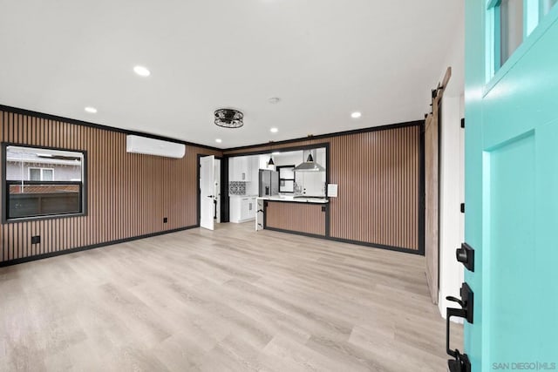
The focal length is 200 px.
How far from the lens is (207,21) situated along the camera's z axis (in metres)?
1.54

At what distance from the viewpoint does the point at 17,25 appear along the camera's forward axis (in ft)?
5.15

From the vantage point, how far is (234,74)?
223cm

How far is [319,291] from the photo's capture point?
248 centimetres

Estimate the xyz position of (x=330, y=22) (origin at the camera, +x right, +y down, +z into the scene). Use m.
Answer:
(0.39, -1.24, 1.55)

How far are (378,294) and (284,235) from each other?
9.62 feet

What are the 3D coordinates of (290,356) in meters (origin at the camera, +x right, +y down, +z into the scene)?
(0.09, 1.30, 1.56)

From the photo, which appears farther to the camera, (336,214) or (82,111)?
(336,214)

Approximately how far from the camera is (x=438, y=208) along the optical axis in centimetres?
216

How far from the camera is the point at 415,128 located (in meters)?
3.82

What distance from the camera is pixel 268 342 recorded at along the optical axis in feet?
5.54

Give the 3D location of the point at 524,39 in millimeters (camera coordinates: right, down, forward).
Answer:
(455, -271, 380)

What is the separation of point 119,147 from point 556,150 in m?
5.59

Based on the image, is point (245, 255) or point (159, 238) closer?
point (245, 255)

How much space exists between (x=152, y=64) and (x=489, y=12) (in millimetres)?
2491

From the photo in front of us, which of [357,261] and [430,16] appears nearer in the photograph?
[430,16]

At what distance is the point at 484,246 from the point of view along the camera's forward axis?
20.8 inches

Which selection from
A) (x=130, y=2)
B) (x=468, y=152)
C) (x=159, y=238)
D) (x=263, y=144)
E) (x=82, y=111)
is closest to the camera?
(x=468, y=152)

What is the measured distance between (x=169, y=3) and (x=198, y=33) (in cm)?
28

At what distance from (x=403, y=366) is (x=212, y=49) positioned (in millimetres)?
2974

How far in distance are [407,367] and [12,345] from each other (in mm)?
3061

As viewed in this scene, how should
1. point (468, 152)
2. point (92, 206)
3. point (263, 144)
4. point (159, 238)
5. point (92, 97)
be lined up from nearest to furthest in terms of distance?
point (468, 152) → point (92, 97) → point (92, 206) → point (159, 238) → point (263, 144)

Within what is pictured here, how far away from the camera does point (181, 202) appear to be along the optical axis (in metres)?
5.57
